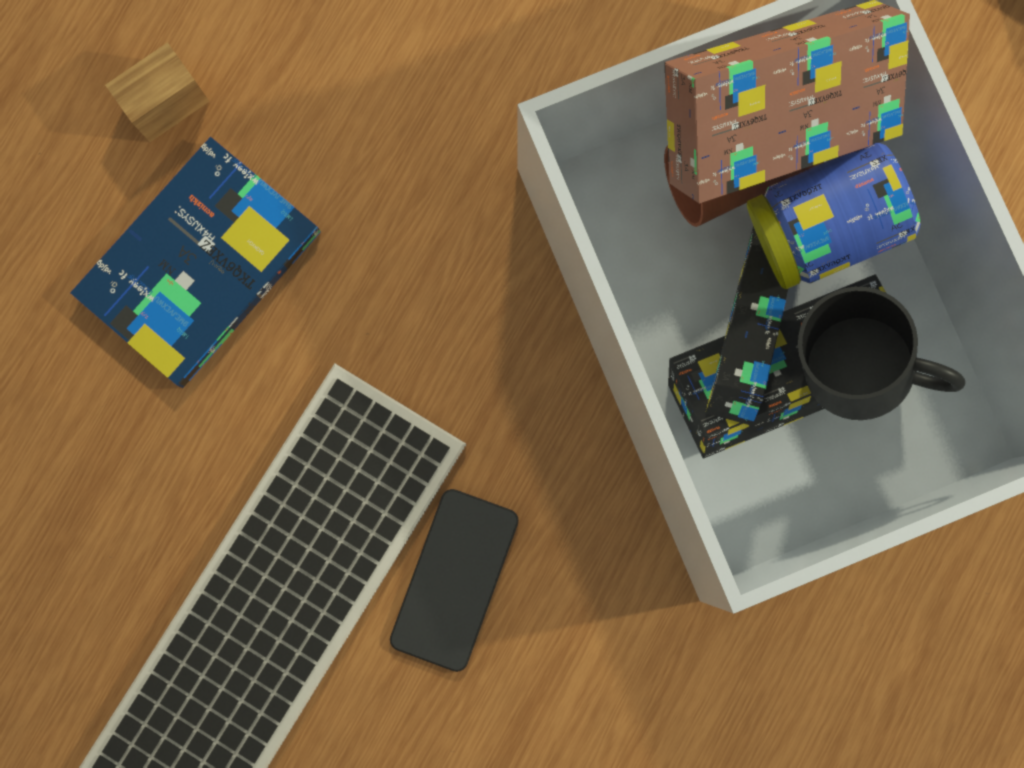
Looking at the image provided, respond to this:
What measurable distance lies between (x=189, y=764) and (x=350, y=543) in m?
0.219

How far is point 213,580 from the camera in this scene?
1.077 meters

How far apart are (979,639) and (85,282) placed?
80.5cm

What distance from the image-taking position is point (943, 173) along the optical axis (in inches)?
39.85

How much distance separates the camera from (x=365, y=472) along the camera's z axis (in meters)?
1.090

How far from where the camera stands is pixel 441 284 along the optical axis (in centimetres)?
112.2

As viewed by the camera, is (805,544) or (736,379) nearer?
(736,379)

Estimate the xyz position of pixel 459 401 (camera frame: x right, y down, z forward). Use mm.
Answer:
(-45, 15, 1111)

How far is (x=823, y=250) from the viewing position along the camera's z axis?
3.186ft

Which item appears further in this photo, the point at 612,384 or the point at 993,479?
the point at 612,384

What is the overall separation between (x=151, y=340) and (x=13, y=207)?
0.577ft

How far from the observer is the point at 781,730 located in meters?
1.079

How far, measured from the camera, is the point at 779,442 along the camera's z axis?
110.3cm

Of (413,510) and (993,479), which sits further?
(413,510)

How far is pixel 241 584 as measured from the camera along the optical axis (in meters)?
1.077

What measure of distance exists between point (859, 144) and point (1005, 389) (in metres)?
0.247

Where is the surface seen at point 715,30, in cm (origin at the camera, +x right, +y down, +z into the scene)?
(15.1, -26.2, 97.1)
